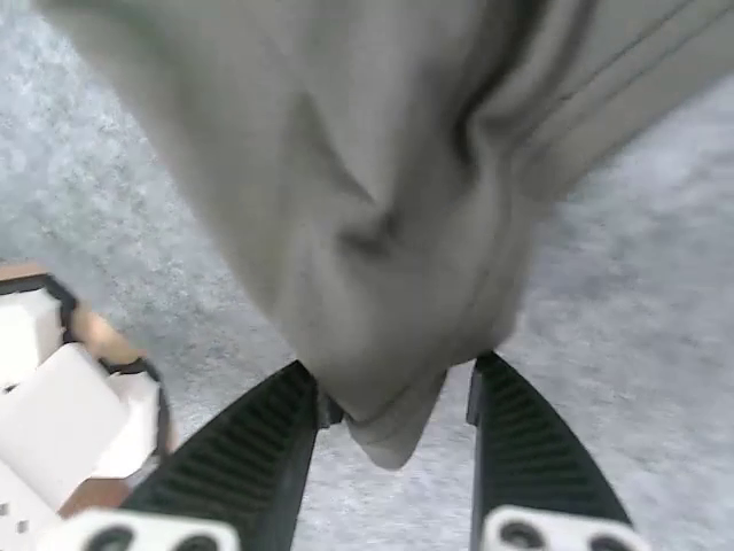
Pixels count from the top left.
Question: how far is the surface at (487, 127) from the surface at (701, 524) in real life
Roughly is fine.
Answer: 20 centimetres

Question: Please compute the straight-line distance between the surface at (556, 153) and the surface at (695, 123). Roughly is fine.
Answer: 4 centimetres

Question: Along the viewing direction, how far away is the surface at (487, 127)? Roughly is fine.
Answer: 14 centimetres

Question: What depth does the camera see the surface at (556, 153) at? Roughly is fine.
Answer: 15 centimetres

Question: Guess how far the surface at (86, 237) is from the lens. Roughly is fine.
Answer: 21 centimetres

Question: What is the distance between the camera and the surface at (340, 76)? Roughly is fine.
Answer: 15 centimetres

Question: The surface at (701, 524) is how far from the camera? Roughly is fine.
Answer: 22 centimetres

